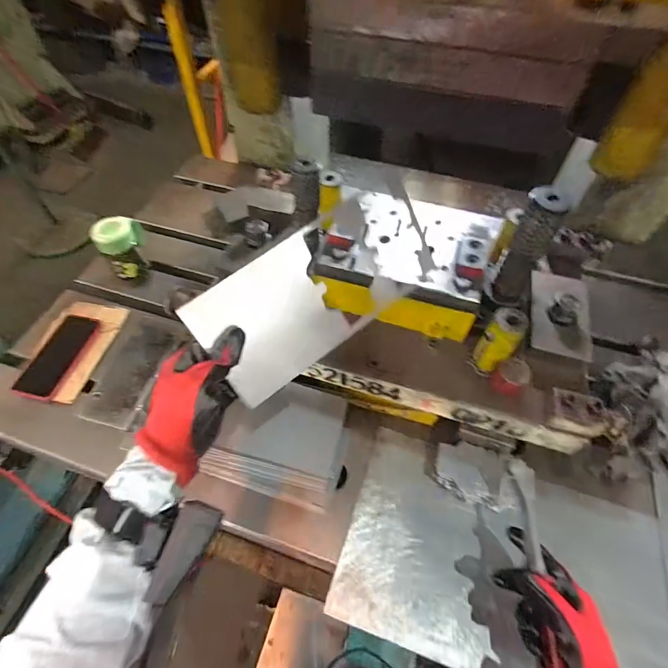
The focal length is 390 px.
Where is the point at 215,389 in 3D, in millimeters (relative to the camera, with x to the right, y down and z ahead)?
(-101, 47, 332)

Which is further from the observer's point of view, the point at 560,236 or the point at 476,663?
the point at 560,236

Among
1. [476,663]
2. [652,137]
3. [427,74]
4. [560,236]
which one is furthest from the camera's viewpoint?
[560,236]

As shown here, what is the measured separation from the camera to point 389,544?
0.536 metres

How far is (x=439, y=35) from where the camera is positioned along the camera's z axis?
30.0 centimetres

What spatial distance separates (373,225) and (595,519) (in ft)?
1.795

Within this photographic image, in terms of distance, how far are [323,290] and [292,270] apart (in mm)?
38

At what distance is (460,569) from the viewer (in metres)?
0.527

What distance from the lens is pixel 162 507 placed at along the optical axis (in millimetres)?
304

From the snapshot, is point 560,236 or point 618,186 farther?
point 618,186

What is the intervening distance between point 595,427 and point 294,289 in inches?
15.54

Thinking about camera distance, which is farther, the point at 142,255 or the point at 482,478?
the point at 142,255

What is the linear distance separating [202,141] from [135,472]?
119.0cm

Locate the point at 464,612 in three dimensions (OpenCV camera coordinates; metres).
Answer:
(0.165, 0.354, 0.495)

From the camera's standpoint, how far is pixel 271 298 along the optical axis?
0.374 metres

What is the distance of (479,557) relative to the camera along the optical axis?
0.533m

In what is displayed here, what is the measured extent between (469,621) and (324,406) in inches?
13.50

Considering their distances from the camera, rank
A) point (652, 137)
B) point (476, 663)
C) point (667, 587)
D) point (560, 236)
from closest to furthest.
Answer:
point (652, 137) → point (476, 663) → point (667, 587) → point (560, 236)

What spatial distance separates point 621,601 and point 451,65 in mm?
674

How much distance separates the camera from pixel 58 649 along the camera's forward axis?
0.852 ft

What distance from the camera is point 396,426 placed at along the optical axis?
0.620m

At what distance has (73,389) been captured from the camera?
0.663 m

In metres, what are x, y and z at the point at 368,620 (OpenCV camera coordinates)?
(0.043, 0.359, 0.488)
